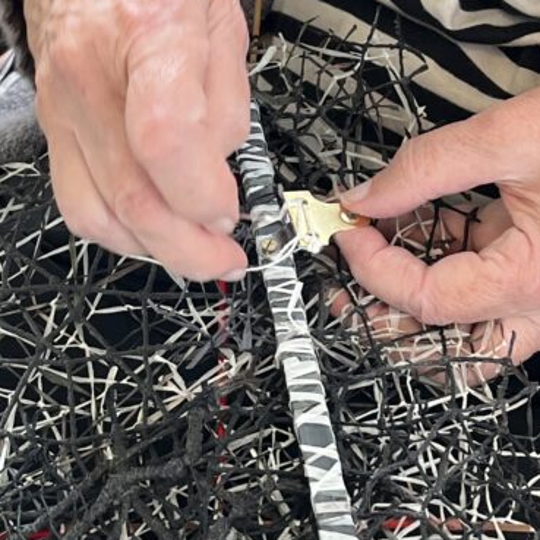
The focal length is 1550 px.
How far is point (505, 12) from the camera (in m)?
0.595
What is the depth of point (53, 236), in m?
0.603
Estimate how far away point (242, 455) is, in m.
0.535
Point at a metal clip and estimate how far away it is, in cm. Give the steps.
Location: (318, 220)
Opposite edges: (287, 210), (366, 226)
Size in the image = √((366 − 287)² + (226 − 210)²) = 81 px
Real size ≈ 2.9 cm
Distance from the camera = focal length × real size ÷ size in the image = 1550 × 2.9 ÷ 81 = 55.5 cm
